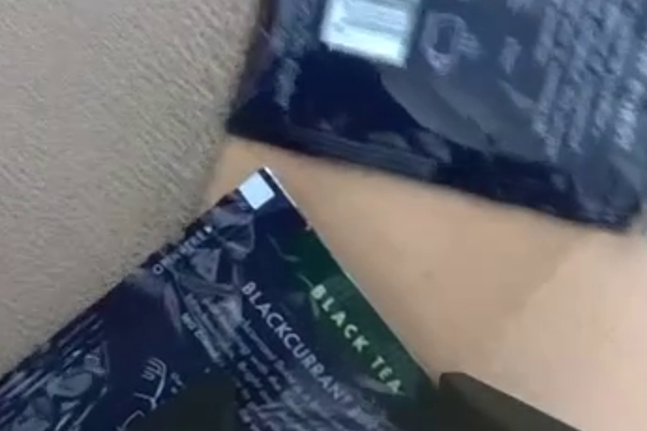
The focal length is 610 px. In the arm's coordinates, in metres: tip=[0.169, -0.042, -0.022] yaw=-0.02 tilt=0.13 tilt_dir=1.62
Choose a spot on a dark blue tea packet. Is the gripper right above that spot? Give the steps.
Dark blue tea packet: at (505, 75)
Spot straight below the gripper: (341, 396)
Error right in the picture ≈ 0.023 m
Error up in the picture ≈ 0.053 m
Picture right, in the arm's axes = (cos(yaw), sin(yaw)) = (cos(-0.02), sin(-0.02)) = (1.000, -0.020)
Picture up, in the arm's axes = (-sin(yaw), cos(yaw)) = (0.020, 1.000)
Move = error right × picture right + error up × picture up = 0.023 × (1.000, -0.020) + 0.053 × (0.020, 1.000) = (0.024, 0.053) m
New position = tip + move = (0.169, -0.042) + (0.024, 0.053) = (0.193, 0.011) m
Distance to move = √(0.024² + 0.053²) = 0.058 m
Lined up (within 0.02 m)? 0.058 ≥ 0.02, so no
